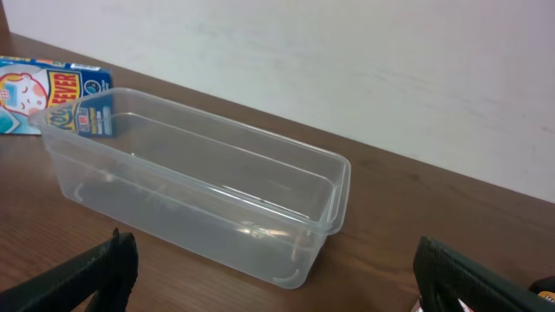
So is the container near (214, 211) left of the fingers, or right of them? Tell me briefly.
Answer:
Compared with the jaws, the container near (214, 211) is off to the left.
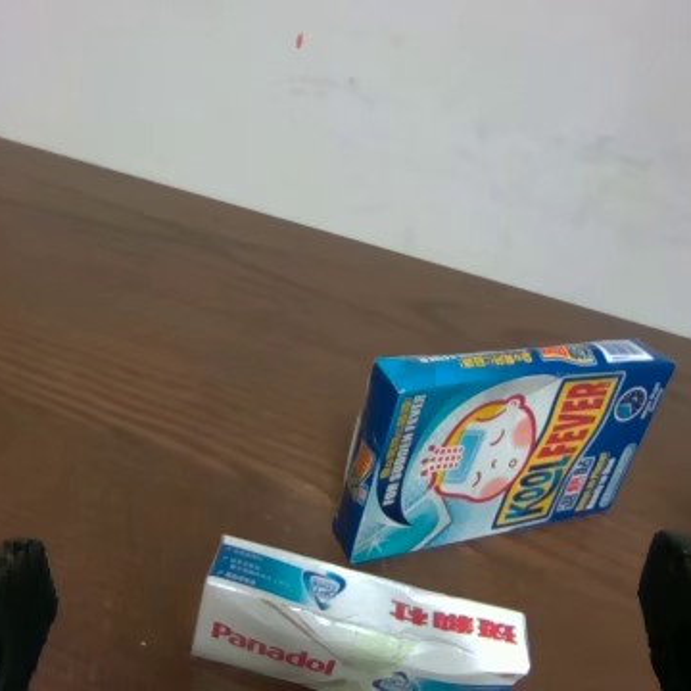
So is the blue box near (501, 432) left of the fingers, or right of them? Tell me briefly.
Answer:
Compared with the jaws, the blue box near (501, 432) is off to the right.
